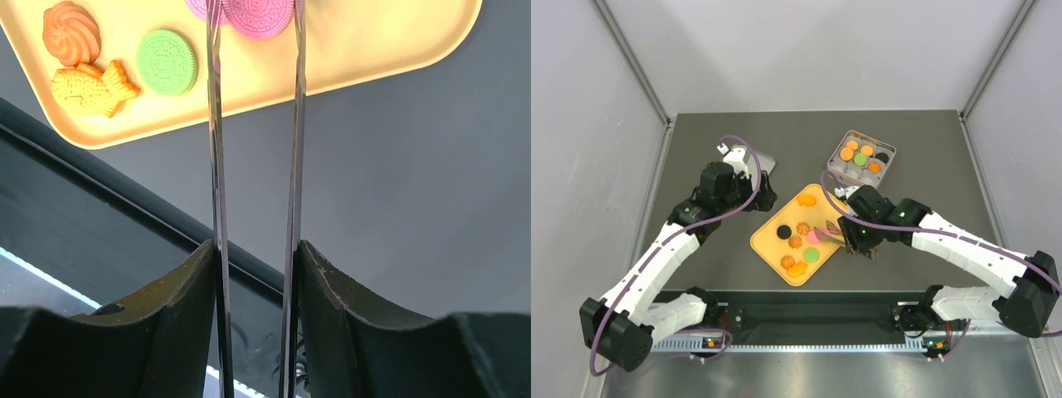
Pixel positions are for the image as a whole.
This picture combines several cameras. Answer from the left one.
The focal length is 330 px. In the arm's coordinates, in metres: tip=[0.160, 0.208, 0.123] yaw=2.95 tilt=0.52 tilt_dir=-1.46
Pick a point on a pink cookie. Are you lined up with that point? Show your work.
Pink cookie: pixel (258, 12)
Where the gripper would land: (283, 175)
Error right in the image ≈ -0.017 m
Error up in the image ≈ 0.110 m
Image right, in the arm's axes = (cos(yaw), sin(yaw)) = (cos(2.95), sin(2.95)) = (-0.982, 0.190)
Image up, in the arm's axes = (-sin(yaw), cos(yaw)) = (-0.190, -0.982)
Move = error right × image right + error up × image up = -0.017 × (-0.982, 0.190) + 0.110 × (-0.190, -0.982) = (-0.004, -0.111) m
New position = tip + move = (0.160, 0.208) + (-0.004, -0.111) = (0.156, 0.097) m
Length of the move = √((-0.004)² + (-0.111)²) = 0.111 m
Lined up (within 0.02 m)? 0.111 ≥ 0.02, so no
